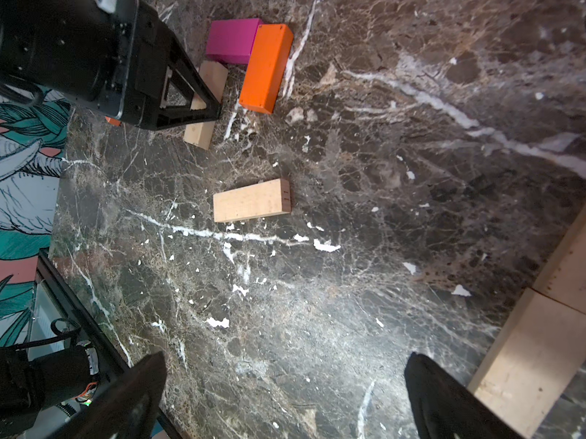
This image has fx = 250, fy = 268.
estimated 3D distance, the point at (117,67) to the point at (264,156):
115 millimeters
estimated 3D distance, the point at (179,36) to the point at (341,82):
222 millimeters
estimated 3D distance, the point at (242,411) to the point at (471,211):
236 millimeters
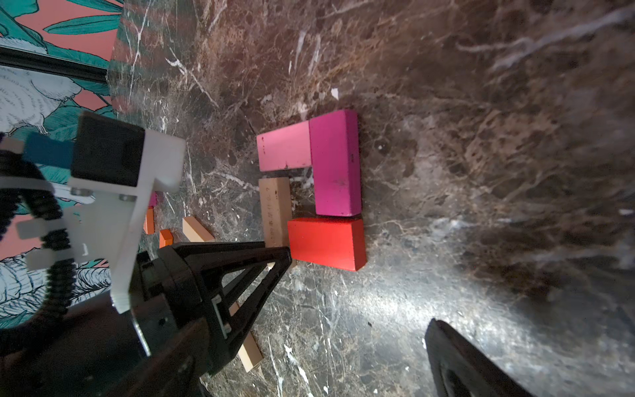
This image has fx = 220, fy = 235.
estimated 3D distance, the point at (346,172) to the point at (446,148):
53 millimeters
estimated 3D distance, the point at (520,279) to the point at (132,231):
189 millimeters
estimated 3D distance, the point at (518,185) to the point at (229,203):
253 millimeters
